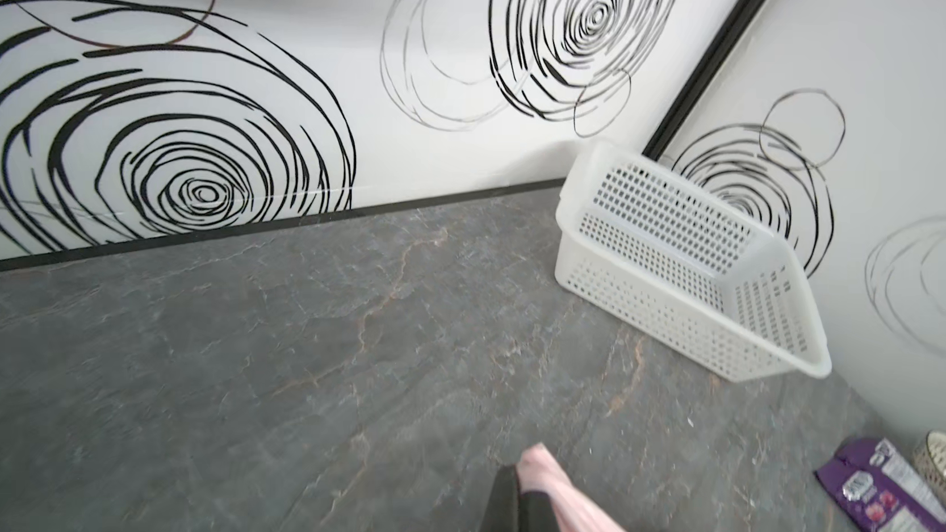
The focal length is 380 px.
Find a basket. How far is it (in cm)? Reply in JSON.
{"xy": [665, 255], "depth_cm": 63.8}
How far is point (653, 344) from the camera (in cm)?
50.2
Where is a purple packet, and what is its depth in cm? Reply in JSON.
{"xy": [881, 492], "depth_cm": 44.1}
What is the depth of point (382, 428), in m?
0.327
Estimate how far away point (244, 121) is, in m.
0.371
